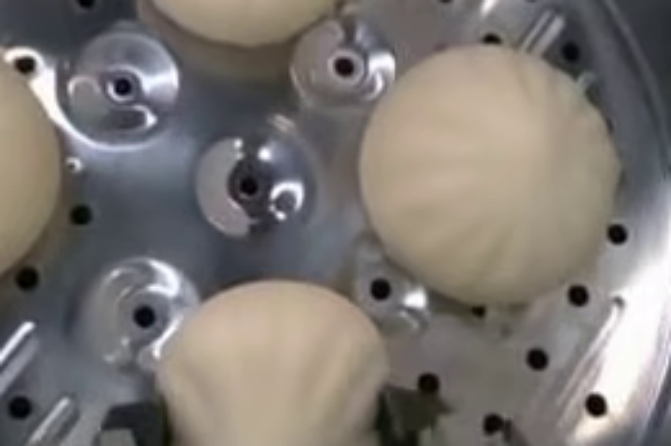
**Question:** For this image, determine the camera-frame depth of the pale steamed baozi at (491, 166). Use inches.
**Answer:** 8.9in, roughly.

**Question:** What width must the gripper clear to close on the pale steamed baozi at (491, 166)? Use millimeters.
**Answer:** Just about 70mm.

